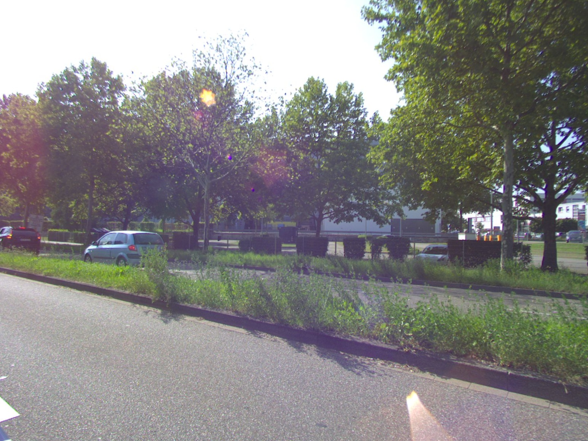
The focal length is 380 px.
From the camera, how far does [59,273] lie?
10215mm

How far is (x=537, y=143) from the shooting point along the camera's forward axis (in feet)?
47.4

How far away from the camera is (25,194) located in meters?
34.9

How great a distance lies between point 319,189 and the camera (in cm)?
2542

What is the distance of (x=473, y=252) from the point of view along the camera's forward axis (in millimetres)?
19685

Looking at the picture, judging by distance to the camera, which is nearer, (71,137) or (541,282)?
(541,282)

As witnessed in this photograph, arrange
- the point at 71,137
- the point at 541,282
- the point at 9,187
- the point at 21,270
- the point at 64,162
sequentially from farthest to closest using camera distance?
the point at 9,187, the point at 71,137, the point at 64,162, the point at 21,270, the point at 541,282

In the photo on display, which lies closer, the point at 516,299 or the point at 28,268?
the point at 516,299

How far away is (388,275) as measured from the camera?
1267 cm

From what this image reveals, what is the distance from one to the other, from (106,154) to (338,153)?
16.8 metres

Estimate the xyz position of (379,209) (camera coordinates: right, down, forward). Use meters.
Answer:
(6.13, -0.78, 27.71)

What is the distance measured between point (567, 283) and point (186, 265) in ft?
31.4

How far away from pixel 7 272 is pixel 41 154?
730 inches

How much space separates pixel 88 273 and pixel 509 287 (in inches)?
434

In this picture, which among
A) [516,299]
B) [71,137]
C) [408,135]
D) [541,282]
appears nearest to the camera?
[516,299]

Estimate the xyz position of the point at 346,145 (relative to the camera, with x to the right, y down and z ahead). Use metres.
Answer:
(3.64, -5.06, 26.59)

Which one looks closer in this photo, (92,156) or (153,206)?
(92,156)

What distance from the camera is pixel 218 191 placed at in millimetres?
31835

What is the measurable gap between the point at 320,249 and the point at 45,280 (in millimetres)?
17558

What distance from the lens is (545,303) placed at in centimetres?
882

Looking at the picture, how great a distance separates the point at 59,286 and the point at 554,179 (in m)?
21.8

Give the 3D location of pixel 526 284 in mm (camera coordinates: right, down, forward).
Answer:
(6180, 1643, 10455)

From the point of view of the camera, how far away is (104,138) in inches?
1178
